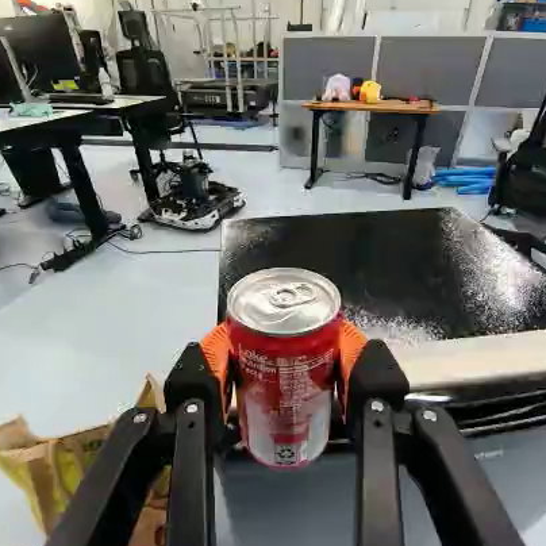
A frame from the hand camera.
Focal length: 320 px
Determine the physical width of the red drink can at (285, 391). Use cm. I'd estimate 4.6 centimeters.
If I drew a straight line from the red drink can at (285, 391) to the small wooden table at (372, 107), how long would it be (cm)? I get 271.4 centimeters.
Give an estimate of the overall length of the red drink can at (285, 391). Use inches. Probably 4.5 inches.
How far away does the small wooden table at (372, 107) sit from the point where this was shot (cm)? Looks like 242.9 centimeters.
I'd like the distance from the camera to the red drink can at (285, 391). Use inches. I'd say 6.4 inches.
